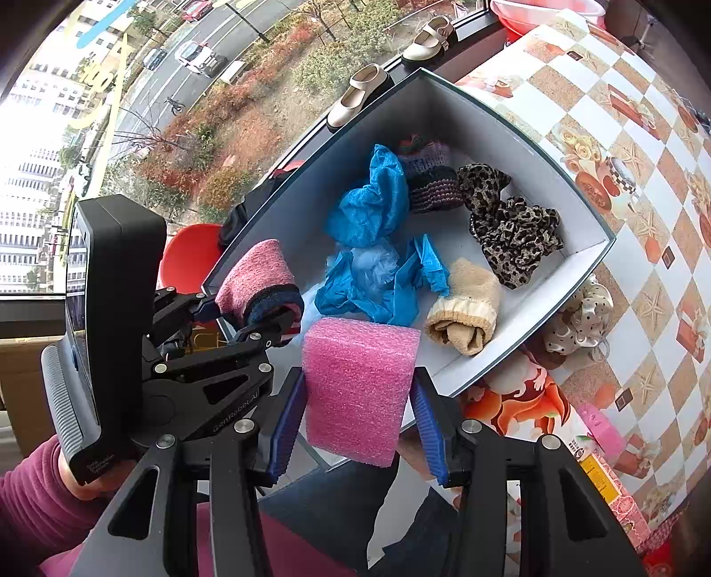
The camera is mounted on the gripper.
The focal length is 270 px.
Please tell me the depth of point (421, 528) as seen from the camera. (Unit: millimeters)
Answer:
Its depth is about 339 millimeters.
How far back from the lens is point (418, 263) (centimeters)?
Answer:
24.1 centimeters, roughly.
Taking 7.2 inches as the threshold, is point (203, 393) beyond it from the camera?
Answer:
Nope
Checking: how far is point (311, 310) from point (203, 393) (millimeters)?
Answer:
roughly 158 millimeters
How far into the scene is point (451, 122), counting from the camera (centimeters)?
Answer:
Point (451, 122) sits about 21.1 centimeters away.
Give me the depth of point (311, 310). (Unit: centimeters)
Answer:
It's about 26.0 centimeters away.
